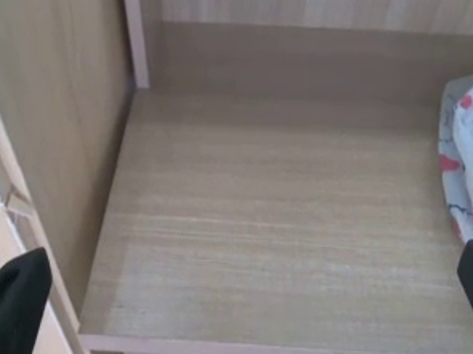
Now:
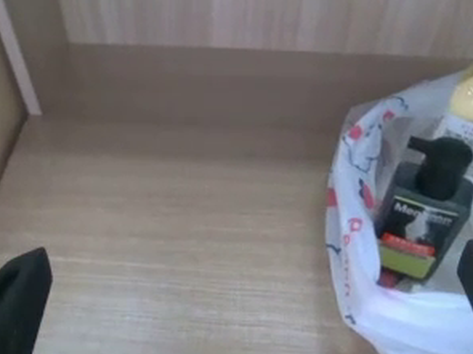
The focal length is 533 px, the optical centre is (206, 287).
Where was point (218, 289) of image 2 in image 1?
[347, 247]
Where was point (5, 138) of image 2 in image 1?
[120, 109]
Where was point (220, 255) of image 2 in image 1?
[343, 216]
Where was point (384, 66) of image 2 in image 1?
[468, 45]
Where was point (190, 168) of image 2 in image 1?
[300, 138]
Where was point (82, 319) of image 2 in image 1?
[223, 274]
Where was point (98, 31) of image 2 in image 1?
[193, 9]
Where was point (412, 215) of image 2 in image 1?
out of view
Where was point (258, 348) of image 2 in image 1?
[394, 300]
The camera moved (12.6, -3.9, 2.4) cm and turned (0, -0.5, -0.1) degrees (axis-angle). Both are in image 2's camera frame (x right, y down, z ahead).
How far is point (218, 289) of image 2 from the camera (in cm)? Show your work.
Match in image 1: (347, 247)
Lens distortion: small
With the camera's turn undone = (347, 247) rotated by (0, 0.5, 0.1) degrees = (352, 247)
Disparity in x = 352 − 218 = 134 px
Pixels from centre = 352 − 206 = 146 px
Depth = (focal length × move right − pixels from centre × move ahead) / disparity = (533 × 12.6 − 146 × 2.4) / 134 = (6715.8 − 350.4) / 134 = 6365.4 / 134 = 47.5 cm
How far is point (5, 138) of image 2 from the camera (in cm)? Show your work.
Match in image 1: (120, 109)
Lens distortion: small
With the camera's turn undone = (120, 109) rotated by (0, 0.5, 0.1) degrees = (125, 109)
Disparity in x = 125 − 5 = 120 px
Pixels from centre = 125 − 206 = -81 px
Depth = (focal length × move right − pixels from centre × move ahead) / disparity = (533 × 12.6 − (-81) × 2.4) / 120 = (6715.8 − (-194.4)) / 120 = 6910.2 / 120 = 57.6 cm
